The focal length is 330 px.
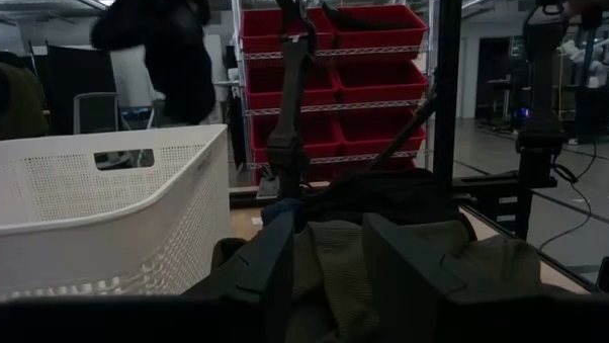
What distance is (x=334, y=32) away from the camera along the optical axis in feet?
6.54

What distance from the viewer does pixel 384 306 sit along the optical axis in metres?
0.09

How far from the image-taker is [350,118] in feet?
7.38

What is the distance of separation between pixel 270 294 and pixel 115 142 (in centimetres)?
46.0

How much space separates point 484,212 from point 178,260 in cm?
79.8

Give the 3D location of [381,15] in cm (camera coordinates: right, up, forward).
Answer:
(48.5, 97.8, 205.0)

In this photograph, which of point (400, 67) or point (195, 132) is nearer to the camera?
point (195, 132)

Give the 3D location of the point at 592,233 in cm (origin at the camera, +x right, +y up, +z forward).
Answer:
(208.2, -44.6, 235.9)

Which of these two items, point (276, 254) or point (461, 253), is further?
point (461, 253)

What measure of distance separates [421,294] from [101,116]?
296.1 centimetres

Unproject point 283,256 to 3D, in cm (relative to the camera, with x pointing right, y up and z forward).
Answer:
(-0.5, -2.0, 7.9)

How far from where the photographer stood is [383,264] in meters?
0.09

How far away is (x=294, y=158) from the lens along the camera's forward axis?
28.92 inches

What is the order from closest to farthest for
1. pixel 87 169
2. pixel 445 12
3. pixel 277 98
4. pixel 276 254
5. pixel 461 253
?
pixel 276 254, pixel 461 253, pixel 87 169, pixel 445 12, pixel 277 98

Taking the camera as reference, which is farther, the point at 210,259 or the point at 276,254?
the point at 210,259

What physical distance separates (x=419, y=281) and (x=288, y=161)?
66.4 centimetres

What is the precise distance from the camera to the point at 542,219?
103.89 inches

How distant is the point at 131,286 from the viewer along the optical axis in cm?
12.8

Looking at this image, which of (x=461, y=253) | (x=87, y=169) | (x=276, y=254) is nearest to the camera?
(x=276, y=254)

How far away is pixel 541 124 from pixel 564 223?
2.39 metres

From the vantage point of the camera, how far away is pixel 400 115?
87.60 inches

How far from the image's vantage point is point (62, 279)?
0.12 metres

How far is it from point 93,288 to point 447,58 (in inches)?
30.40
